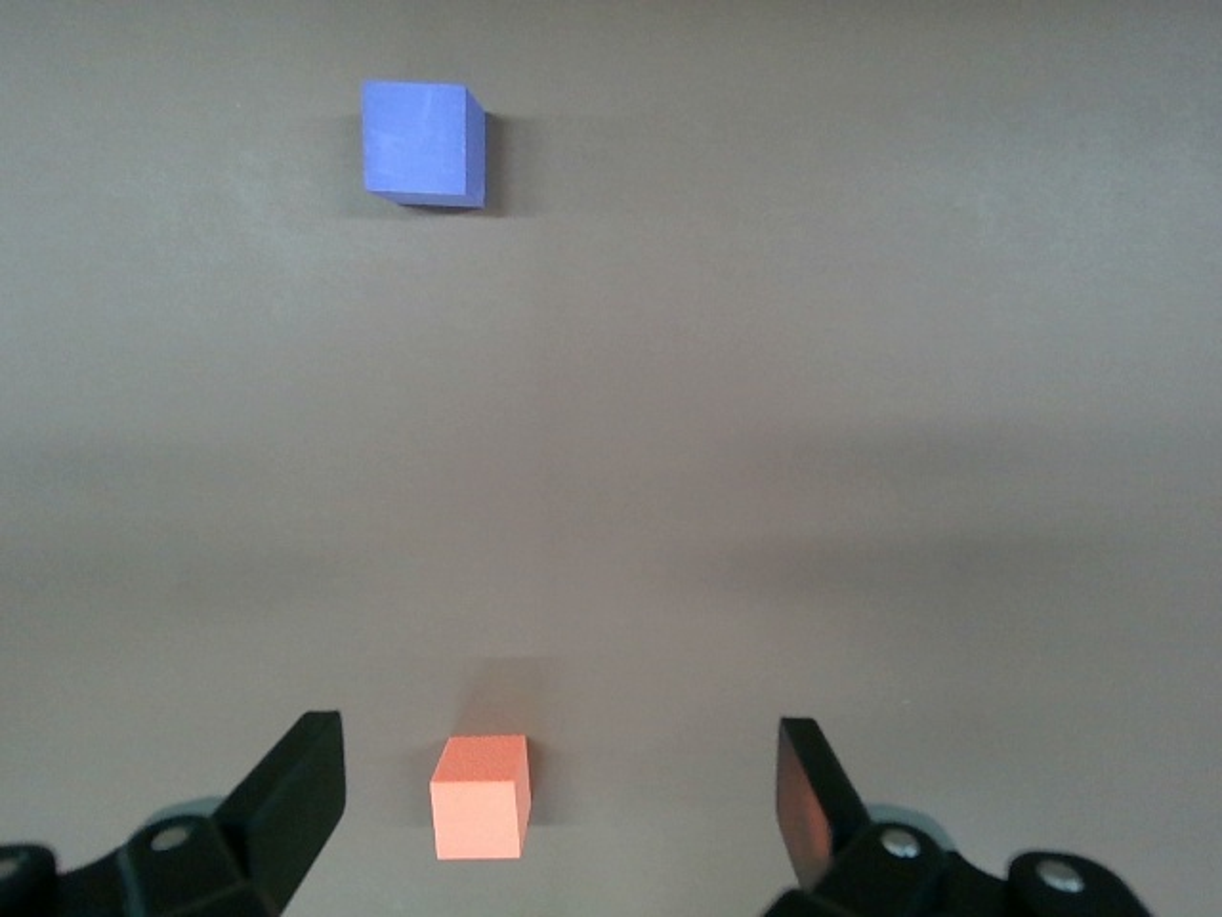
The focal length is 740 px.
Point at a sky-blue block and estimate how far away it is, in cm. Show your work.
Position in the image: (422, 125)
Endpoints: (365, 145), (484, 145)
Size in pixels = 484 − 365 = 119 px
Real size ≈ 6.9 cm
Distance from the camera = focal length × real size ÷ size in pixels = 740 × 6.9 ÷ 119 = 42.9 cm
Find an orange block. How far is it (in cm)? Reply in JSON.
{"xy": [482, 778], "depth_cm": 52.2}
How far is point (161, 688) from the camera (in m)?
0.560
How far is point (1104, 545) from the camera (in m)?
0.531
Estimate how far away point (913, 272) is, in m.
0.490
